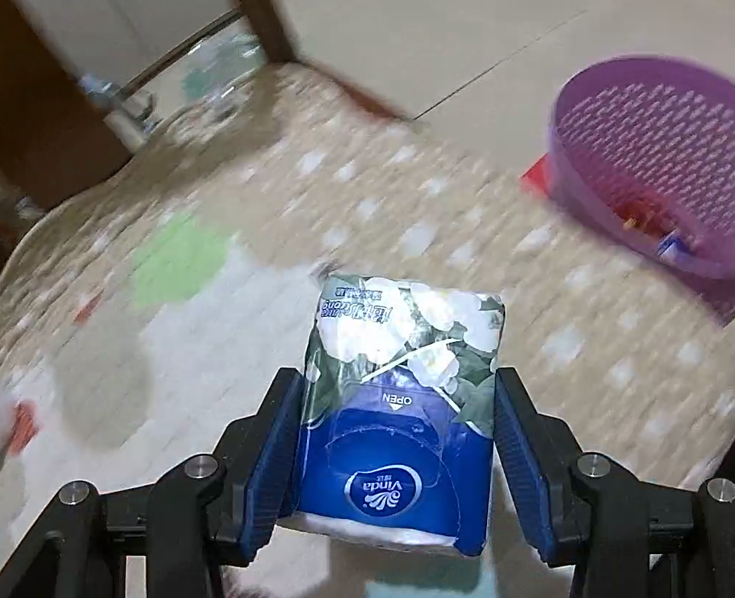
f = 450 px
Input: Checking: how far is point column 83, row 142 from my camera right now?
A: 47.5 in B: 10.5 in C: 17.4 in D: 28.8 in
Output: B
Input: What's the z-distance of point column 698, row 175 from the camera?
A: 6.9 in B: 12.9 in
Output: B
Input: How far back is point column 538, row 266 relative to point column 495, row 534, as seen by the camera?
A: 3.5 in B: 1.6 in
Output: B
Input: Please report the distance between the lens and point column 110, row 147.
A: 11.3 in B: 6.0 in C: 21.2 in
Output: A
